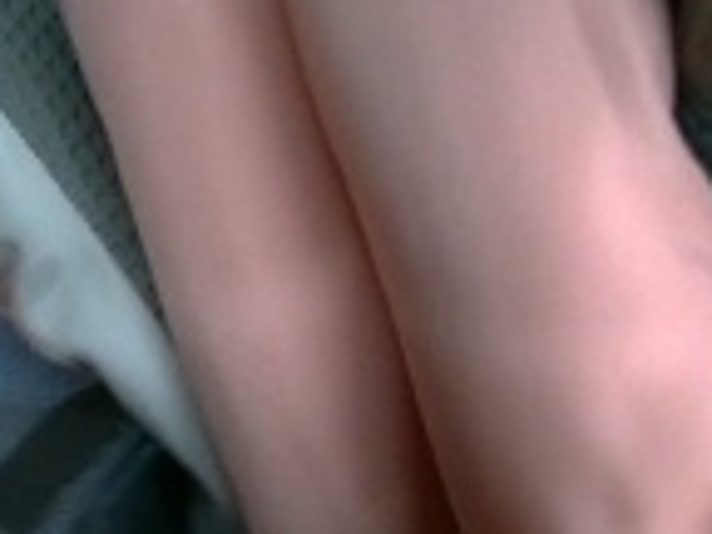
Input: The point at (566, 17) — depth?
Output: Around 0.061 m
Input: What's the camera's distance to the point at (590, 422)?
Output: Around 0.061 m
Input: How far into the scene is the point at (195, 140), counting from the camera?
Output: Around 0.070 m
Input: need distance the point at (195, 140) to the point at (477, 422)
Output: Around 0.025 m
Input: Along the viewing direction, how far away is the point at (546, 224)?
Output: Around 0.061 m
